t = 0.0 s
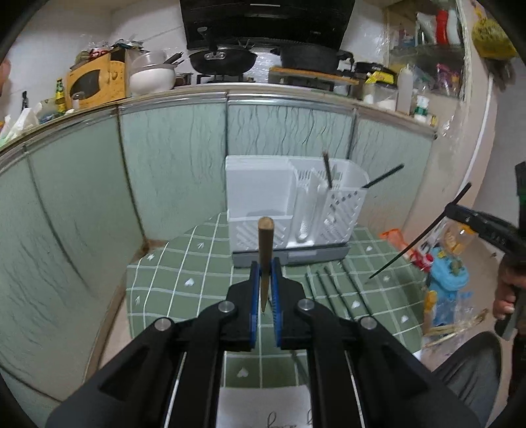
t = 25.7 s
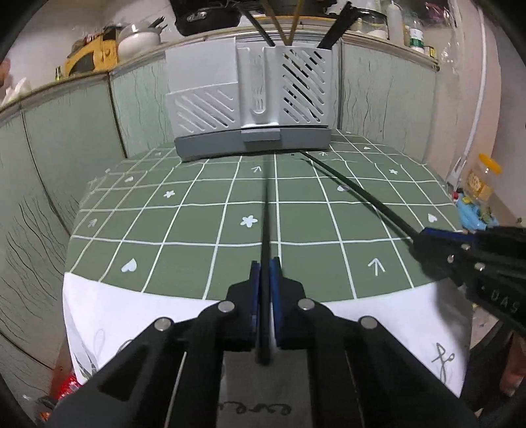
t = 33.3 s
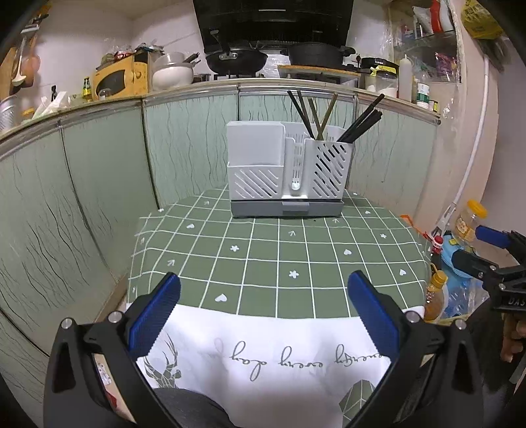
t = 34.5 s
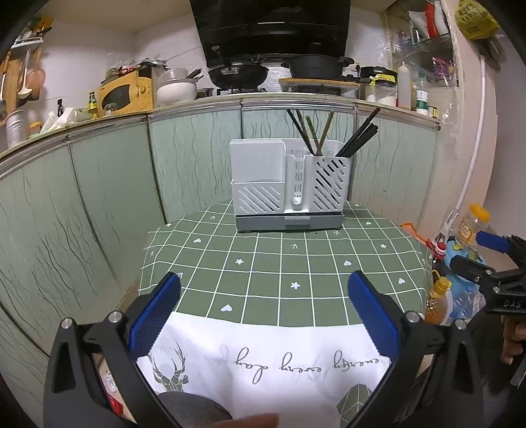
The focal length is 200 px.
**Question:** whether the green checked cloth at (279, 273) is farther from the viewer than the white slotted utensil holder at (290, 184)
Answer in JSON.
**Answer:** {"answer": false}

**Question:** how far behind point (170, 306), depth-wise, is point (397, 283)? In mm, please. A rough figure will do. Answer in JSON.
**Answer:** {"answer_mm": 188}

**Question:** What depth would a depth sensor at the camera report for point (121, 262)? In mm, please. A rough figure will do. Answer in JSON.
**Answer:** {"answer_mm": 660}

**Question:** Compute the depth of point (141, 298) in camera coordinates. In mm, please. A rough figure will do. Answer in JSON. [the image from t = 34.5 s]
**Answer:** {"answer_mm": 78}

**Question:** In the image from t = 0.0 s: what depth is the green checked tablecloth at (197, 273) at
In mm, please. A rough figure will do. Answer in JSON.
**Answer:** {"answer_mm": 347}

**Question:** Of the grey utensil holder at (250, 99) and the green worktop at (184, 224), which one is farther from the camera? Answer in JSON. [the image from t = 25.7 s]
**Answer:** {"answer": "grey utensil holder"}

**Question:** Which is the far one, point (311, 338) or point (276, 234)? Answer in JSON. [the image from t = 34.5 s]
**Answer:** {"answer": "point (276, 234)"}

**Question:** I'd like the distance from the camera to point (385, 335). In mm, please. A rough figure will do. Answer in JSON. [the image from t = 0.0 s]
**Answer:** {"answer_mm": 55}

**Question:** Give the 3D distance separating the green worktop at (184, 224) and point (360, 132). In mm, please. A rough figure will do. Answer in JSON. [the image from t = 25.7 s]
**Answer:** {"answer_mm": 702}

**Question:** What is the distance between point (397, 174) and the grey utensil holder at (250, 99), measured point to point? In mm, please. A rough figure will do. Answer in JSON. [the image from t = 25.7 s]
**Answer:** {"answer_mm": 231}

